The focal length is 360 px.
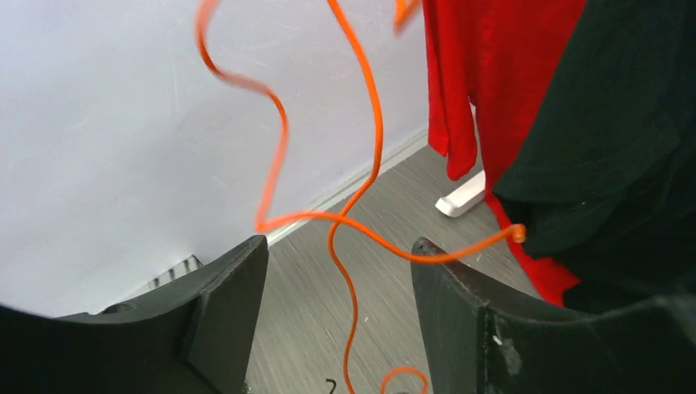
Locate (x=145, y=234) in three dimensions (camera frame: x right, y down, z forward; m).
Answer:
(-0.328, 0.054, 0.584)

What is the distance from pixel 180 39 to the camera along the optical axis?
0.470 meters

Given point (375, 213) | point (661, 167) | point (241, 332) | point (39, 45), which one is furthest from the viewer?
point (375, 213)

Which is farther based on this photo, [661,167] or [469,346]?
[661,167]

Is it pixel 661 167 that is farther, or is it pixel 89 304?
pixel 89 304

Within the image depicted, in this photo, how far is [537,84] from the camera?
346 millimetres

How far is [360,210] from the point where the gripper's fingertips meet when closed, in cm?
44.6

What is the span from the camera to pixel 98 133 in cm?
47.9

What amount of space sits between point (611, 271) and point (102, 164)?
0.645 meters

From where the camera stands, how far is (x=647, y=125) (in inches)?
6.49

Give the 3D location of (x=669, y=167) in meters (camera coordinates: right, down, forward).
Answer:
(0.191, -0.020, 0.206)

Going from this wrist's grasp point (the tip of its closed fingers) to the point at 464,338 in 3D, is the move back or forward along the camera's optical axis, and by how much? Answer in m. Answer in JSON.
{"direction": "back", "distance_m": 0.065}

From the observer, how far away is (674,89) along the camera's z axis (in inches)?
6.33

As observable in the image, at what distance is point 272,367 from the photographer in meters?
0.448

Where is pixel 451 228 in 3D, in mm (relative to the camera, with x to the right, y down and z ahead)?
(155, 39, 509)

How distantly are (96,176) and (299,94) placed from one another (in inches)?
12.88

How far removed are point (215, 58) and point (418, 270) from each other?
48.1 centimetres

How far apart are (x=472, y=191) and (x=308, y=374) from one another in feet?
1.095

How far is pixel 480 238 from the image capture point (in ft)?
1.582

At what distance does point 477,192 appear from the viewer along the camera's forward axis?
0.515 m

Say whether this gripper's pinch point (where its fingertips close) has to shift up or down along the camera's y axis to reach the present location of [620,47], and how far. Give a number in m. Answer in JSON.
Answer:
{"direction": "up", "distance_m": 0.084}

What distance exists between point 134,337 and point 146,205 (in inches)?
22.73

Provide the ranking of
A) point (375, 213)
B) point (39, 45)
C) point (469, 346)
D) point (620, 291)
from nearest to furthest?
point (469, 346), point (620, 291), point (39, 45), point (375, 213)

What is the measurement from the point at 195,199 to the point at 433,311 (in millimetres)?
560

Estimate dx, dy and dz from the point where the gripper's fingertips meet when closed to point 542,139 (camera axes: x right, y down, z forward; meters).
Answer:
(0.108, -0.051, 0.037)

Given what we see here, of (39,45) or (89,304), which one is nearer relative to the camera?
(39,45)

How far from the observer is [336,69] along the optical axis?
597 millimetres
